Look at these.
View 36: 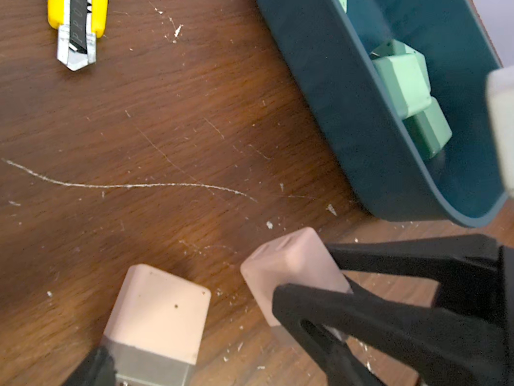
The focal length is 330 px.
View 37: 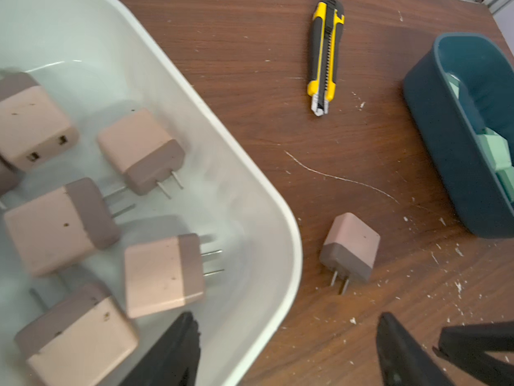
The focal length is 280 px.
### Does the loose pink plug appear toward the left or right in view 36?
Left

